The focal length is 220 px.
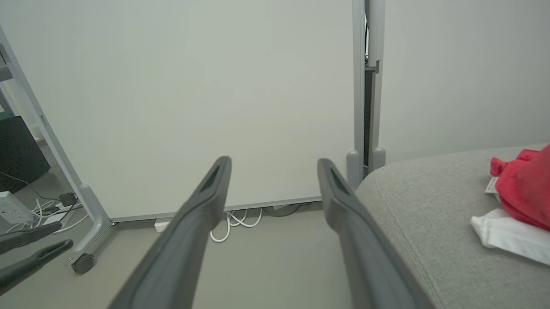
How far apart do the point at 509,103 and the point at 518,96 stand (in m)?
0.028

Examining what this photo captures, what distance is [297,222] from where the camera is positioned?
2.602 feet

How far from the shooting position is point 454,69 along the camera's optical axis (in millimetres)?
576

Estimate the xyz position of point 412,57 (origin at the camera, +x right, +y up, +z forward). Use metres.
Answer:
(0.366, 0.257, 0.569)

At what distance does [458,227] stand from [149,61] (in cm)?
74.0

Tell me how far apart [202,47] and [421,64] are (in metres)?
0.588

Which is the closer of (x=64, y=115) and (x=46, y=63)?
(x=46, y=63)

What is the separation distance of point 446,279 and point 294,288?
0.453 meters

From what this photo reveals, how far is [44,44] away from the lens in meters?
0.578

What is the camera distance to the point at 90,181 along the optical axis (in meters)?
0.777

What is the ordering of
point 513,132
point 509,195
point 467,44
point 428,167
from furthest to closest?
point 513,132 → point 467,44 → point 428,167 → point 509,195

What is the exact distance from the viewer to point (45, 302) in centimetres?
63.2

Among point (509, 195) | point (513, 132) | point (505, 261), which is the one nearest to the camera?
point (505, 261)

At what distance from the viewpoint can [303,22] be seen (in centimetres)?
54.3

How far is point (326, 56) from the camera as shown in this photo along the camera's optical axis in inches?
22.68

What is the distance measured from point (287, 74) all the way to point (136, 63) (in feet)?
1.369

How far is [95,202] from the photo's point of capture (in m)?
0.812

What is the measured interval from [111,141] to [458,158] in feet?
3.006

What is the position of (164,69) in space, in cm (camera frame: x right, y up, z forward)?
(-30.7, 23.6, 60.2)

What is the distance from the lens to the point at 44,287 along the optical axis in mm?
685

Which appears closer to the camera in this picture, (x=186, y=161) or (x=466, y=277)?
(x=466, y=277)

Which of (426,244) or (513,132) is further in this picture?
(513,132)

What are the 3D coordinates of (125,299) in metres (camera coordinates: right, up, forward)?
(-0.035, -0.034, 0.050)
